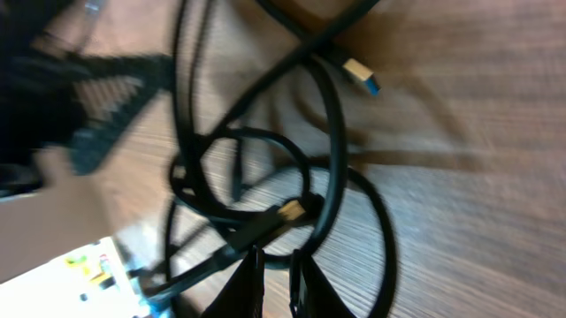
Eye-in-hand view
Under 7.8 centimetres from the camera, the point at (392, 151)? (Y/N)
N
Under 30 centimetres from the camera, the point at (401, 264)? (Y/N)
Y
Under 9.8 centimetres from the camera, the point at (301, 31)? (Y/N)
N
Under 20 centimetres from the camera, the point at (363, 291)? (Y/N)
Y
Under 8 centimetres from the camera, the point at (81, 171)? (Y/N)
N
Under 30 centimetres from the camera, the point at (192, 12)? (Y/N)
Y
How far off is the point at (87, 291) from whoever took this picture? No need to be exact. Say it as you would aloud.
two hundred ten centimetres
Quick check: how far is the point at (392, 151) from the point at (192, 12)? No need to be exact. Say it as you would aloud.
fifteen centimetres
